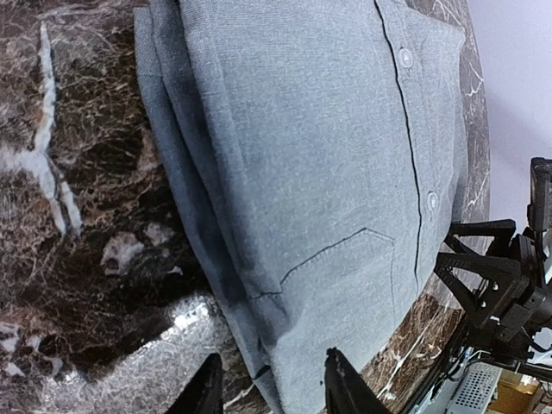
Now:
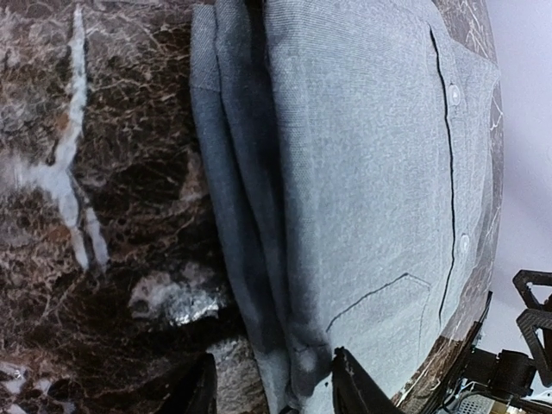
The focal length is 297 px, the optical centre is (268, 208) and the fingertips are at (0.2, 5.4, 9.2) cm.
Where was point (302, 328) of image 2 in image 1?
[250, 274]
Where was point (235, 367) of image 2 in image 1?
[205, 323]
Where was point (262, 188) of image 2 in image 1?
[203, 152]
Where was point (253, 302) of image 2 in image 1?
[209, 256]
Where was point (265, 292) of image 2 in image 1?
[221, 248]
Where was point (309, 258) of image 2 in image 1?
[242, 204]
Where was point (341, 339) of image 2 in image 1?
[303, 293]
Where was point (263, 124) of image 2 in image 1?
[196, 98]
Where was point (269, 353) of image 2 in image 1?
[233, 306]
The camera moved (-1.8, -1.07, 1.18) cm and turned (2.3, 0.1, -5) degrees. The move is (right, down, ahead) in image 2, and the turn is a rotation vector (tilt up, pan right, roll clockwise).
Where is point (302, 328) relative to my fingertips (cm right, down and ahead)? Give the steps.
Same point in image 1: (250, 274)
Lens distortion: small
Corrected for the turn = (250, 274) rotated by (-2.3, -0.1, 5) degrees = (243, 285)
Parallax in x = 243 - 302 = -59 px
Pixels from centre = 243 - 268 = -25 px
Depth = (focal length * move right - pixels from centre * move ahead) / parallax = (297 * (-1.8) - (-25) * 1.18) / (-59) = (-534.6 - (-29.5)) / (-59) = -505.1 / (-59) = 8.6 cm
Right of the camera ≈ 1.0 cm
Down from the camera ≈ 3.7 cm
From the fingertips = (right, down, depth) - fingertips = (1.0, 3.7, 8.6) - (0.2, 5.4, 9.2) = (0.8, -1.7, -0.6) cm
Between the fingers? maybe
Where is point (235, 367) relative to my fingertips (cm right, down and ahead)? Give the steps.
Same point in image 1: (205, 323)
Lens distortion: noticeable, but triangulation still works here
Corrected for the turn = (205, 323) rotated by (-2.3, -0.1, 5) degrees = (193, 331)
Parallax in x = 193 - 235 = -42 px
Pixels from centre = 193 - 268 = -75 px
Depth = (focal length * move right - pixels from centre * move ahead) / parallax = (297 * (-1.8) - (-75) * 1.18) / (-42) = (-534.6 - (-88.5)) / (-42) = -446.1 / (-42) = 10.6 cm
Right of the camera ≈ -1.3 cm
Down from the camera ≈ 6.4 cm
From the fingertips = (right, down, depth) - fingertips = (-1.3, 6.4, 10.6) - (0.2, 5.4, 9.2) = (-1.5, 1.0, 1.4) cm
Between the fingers? maybe
